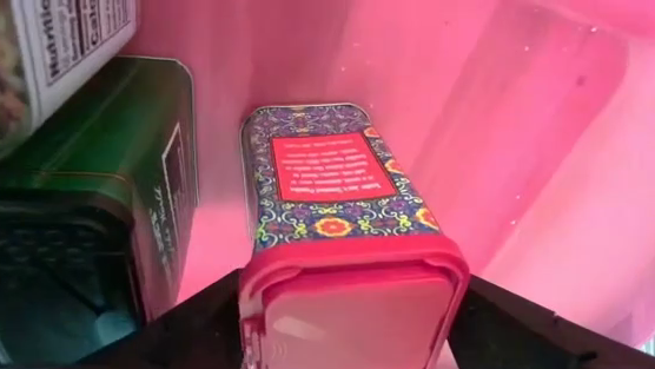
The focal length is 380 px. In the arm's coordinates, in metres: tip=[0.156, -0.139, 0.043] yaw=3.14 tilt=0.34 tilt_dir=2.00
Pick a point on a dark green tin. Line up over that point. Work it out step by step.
Dark green tin: at (85, 224)
Going straight down, the gripper lands at: (346, 282)
Error right in the picture ≈ -0.048 m
Error up in the picture ≈ 0.046 m
Picture right, in the arm's axes = (cos(yaw), sin(yaw)) = (cos(3.14), sin(3.14)) = (-1.000, 0.002)
Picture up, in the arm's axes = (-sin(yaw), cos(yaw)) = (-0.002, -1.000)
Move = error right × picture right + error up × picture up = -0.048 × (-1.000, 0.002) + 0.046 × (-0.002, -1.000) = (0.048, -0.046) m
New position = tip + move = (0.156, -0.139) + (0.048, -0.046) = (0.204, -0.185) m
Distance to move = √(0.048² + (-0.046)²) = 0.066 m
Already lined up (within 0.02 m)? 0.066 ≥ 0.02, so no
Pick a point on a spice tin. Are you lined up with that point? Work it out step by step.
Spice tin: at (331, 188)
Going straight down, the gripper lands at: (346, 282)
Error right in the picture ≈ -0.004 m
Error up in the picture ≈ 0.031 m
Picture right, in the arm's axes = (cos(yaw), sin(yaw)) = (cos(3.14), sin(3.14)) = (-1.000, 0.002)
Picture up, in the arm's axes = (-sin(yaw), cos(yaw)) = (-0.002, -1.000)
Move = error right × picture right + error up × picture up = -0.004 × (-1.000, 0.002) + 0.031 × (-0.002, -1.000) = (0.004, -0.031) m
New position = tip + move = (0.156, -0.139) + (0.004, -0.031) = (0.160, -0.170) m
Distance to move = √(0.004² + (-0.031)²) = 0.031 m
Lined up (within 0.02 m)? 0.031 ≥ 0.02, so no
